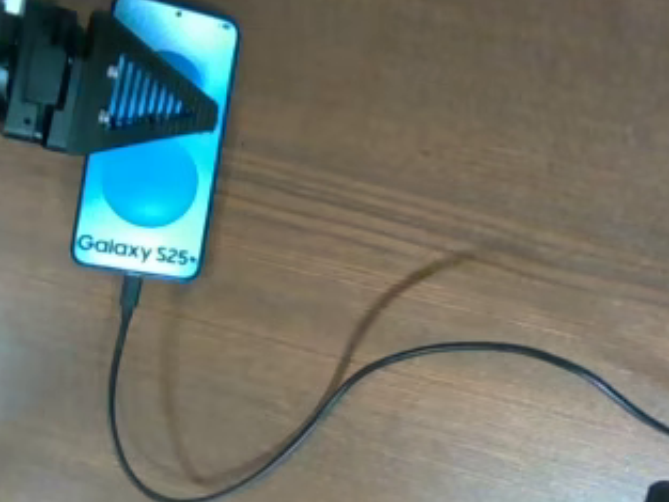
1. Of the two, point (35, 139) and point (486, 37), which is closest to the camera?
point (35, 139)
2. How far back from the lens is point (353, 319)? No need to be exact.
0.41 meters
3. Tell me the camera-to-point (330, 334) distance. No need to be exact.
0.41 meters
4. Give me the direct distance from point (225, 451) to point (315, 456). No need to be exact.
0.05 meters
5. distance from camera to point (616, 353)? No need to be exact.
0.40 meters
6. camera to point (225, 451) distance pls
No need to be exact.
0.42 meters
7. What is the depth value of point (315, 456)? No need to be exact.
0.41 meters
